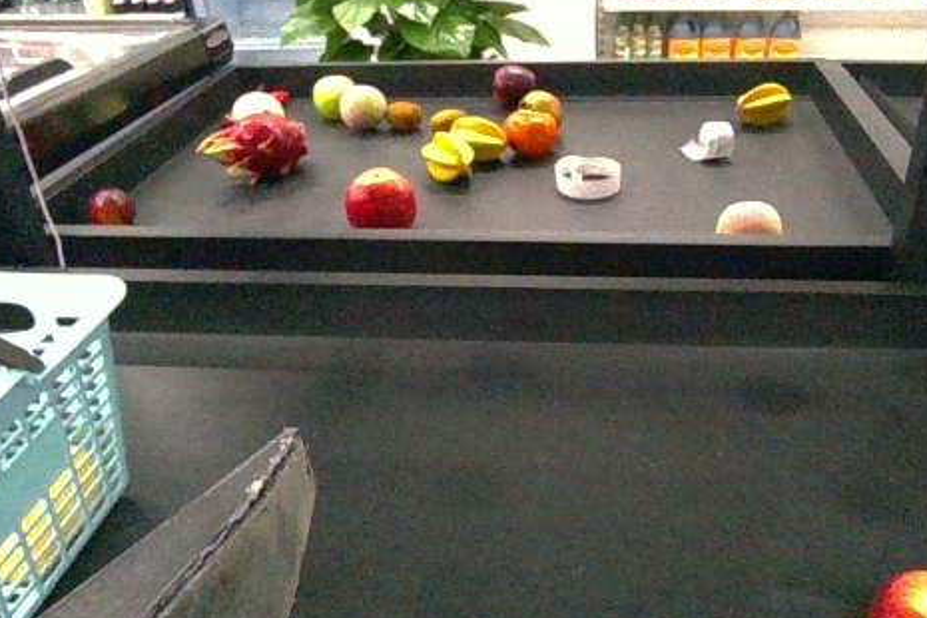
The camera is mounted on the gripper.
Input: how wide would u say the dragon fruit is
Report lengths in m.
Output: 0.095 m
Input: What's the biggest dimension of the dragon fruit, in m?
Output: 0.138 m
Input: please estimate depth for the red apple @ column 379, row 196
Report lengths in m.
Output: 1.009 m
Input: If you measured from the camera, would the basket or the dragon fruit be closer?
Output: the basket
